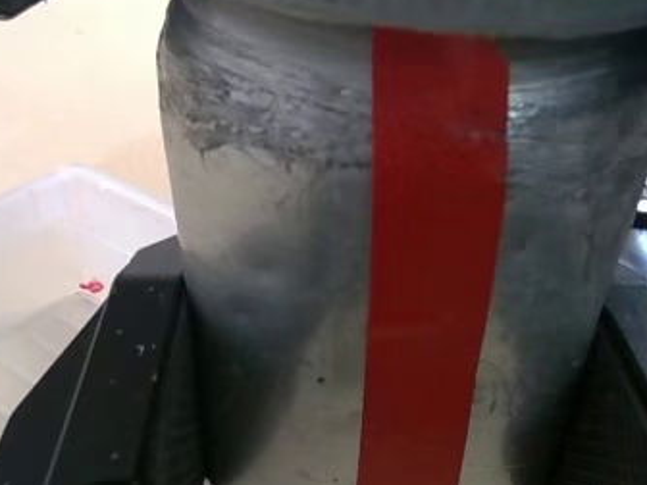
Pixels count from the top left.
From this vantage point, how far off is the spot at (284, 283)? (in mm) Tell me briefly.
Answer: Roughly 63 mm from the viewpoint.
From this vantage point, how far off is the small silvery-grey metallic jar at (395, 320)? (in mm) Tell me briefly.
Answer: Roughly 62 mm from the viewpoint.
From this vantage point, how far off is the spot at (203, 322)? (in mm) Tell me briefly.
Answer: Roughly 73 mm from the viewpoint.
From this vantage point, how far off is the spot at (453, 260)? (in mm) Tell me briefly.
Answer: Roughly 60 mm from the viewpoint.
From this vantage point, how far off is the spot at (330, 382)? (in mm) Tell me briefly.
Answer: Roughly 66 mm from the viewpoint.
